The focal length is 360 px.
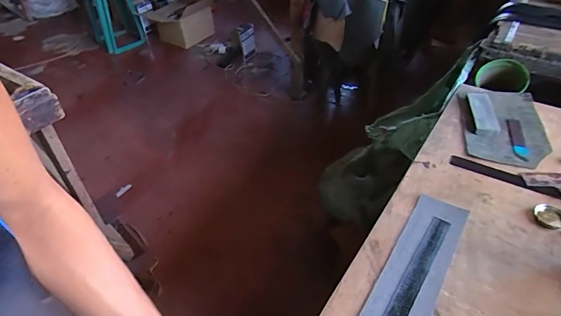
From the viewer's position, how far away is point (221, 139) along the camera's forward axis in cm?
211.8

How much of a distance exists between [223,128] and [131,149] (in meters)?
0.55

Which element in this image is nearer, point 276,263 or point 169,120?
point 276,263

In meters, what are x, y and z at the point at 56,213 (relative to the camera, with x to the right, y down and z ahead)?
(-0.208, 0.052, 0.328)

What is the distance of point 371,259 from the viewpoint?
600 millimetres

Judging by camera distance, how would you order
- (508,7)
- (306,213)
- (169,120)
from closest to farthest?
1. (508,7)
2. (306,213)
3. (169,120)

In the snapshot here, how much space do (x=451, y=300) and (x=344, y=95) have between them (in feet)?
5.83

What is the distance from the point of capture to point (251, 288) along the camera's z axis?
1.36 metres

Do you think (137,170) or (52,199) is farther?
(137,170)

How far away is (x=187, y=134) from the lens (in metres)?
2.15

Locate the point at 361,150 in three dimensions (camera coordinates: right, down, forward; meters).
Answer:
(0.309, -0.028, 1.371)

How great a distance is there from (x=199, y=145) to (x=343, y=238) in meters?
1.08

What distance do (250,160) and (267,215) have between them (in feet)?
1.37

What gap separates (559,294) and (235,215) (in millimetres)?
1244

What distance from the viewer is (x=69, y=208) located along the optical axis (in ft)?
1.13

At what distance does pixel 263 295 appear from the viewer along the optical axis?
1.34m

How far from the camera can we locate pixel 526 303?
530mm

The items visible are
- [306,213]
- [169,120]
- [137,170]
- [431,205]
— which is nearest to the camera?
[431,205]

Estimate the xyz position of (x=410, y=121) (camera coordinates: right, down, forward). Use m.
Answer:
(0.332, -0.093, 0.925)

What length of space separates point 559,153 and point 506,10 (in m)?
0.56

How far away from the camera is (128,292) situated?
36.8cm

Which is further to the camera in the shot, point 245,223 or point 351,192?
point 245,223

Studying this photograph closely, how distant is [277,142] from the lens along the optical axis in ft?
6.62
